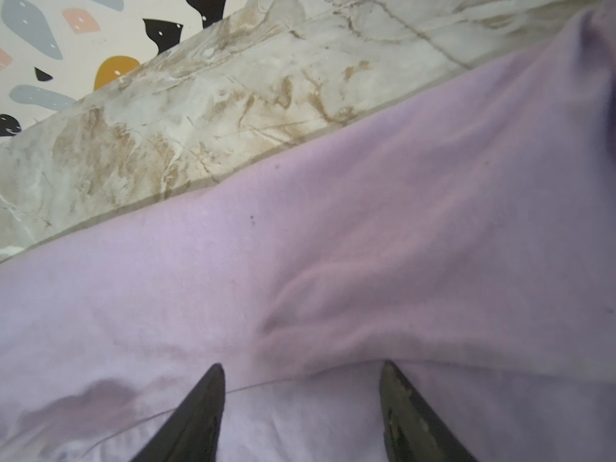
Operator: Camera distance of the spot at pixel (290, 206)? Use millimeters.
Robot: Approximately 119 millimeters.
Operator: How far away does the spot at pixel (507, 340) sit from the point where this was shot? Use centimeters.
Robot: Approximately 8.5 centimeters.
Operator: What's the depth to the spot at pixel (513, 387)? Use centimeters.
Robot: I'd say 8.4 centimeters.
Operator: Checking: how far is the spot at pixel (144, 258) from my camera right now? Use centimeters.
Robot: I'd estimate 13.9 centimeters.
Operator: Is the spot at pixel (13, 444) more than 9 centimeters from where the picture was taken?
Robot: Yes.
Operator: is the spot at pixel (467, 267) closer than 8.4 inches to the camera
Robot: Yes.
